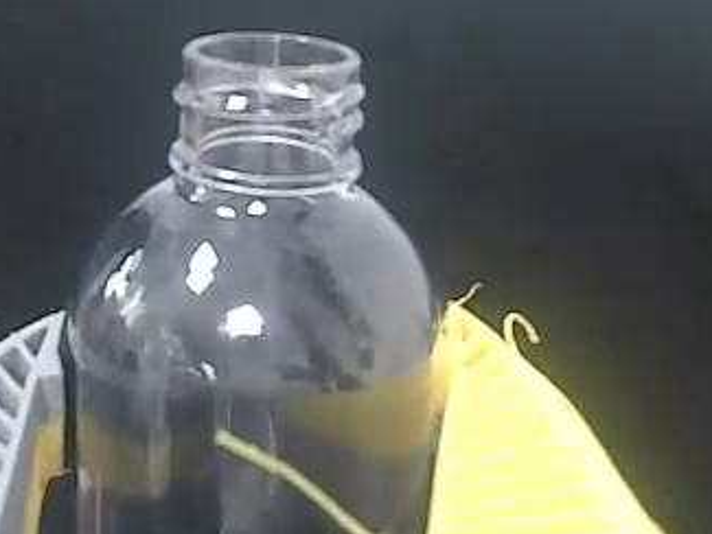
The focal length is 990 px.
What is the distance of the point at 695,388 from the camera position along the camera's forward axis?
0.361 meters

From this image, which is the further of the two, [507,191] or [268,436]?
[507,191]

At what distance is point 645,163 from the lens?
0.473 m

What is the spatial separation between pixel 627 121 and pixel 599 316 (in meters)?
0.156

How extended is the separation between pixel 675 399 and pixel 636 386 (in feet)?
0.042

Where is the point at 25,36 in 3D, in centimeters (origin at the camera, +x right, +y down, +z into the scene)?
(-15.0, -10.5, 43.5)

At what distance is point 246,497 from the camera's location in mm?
109

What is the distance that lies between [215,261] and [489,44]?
453 millimetres

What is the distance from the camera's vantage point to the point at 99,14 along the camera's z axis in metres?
0.467

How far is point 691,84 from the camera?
549mm

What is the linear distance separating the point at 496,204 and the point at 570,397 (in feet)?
0.342

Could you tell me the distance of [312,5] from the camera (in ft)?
1.727

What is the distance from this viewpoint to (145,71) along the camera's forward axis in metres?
0.437

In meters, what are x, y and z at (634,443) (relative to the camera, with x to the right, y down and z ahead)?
(0.085, 0.054, 0.332)

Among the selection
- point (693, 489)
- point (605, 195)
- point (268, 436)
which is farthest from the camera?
point (605, 195)

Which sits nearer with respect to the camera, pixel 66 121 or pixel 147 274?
pixel 147 274

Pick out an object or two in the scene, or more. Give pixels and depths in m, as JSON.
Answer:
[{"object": "bottle", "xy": [257, 309], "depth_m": 0.105}]

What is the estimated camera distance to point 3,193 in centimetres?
34.9
